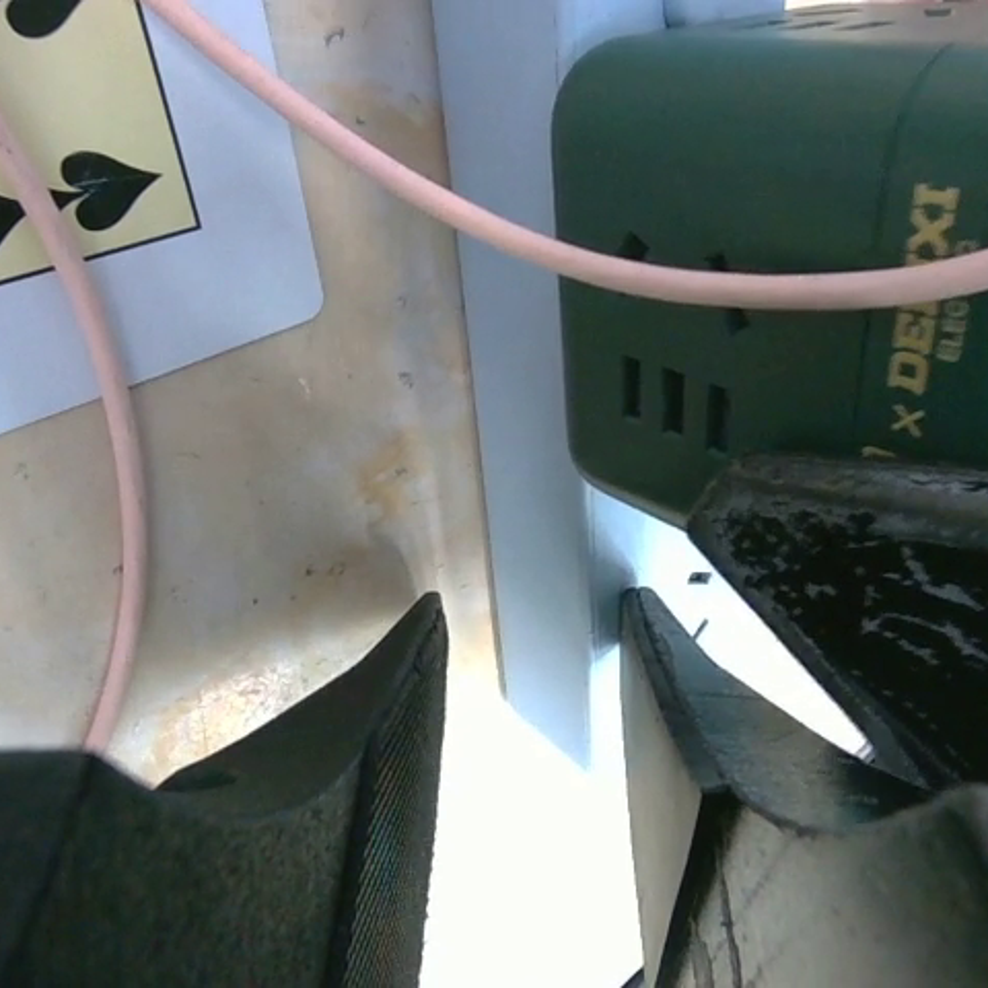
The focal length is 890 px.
Numbering them 1 and 2 from the left in this photo, which gets number 1, the strip at (521, 410) or the cube at (840, 227)?
Options: the strip | the cube
the strip

To bring the cube at (840, 227) horizontally closer to the strip at (521, 410), is moving it rightward in the image the wrong way?
Options: yes | no
yes

